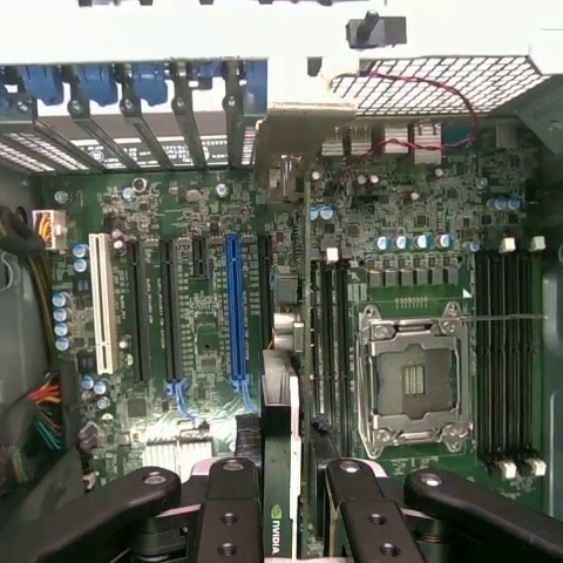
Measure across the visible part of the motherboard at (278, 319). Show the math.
Actual size ≈ 30.7 cm
Edge pixels: (56, 321), (536, 317)
Size in the image = √((536 − 56)² + (321 − 317)²) = 480 px
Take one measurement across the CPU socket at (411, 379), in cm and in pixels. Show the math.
Actual size ≈ 8.4 cm
Edge pixels: (410, 319), (414, 443)
Size in the image = √((414 − 410)² + (443 − 319)²) = 124 px
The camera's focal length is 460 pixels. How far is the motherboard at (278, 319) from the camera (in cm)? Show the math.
Distance = focal length × actual size ÷ size in the image = 460 × 30.7 ÷ 480 = 29.4 cm
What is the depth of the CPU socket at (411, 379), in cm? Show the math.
Distance = focal length × actual size ÷ size in the image = 460 × 8.4 ÷ 124 = 31.2 cm
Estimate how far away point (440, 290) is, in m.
0.30
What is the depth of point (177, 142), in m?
0.23
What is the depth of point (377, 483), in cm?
10.2
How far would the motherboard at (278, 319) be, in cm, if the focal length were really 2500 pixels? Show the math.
Distance = focal length × actual size ÷ size in the image = 2500 × 30.7 ÷ 480 = 159.9 cm
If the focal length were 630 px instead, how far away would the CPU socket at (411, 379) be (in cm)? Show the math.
Distance = focal length × actual size ÷ size in the image = 630 × 8.4 ÷ 124 = 42.7 cm
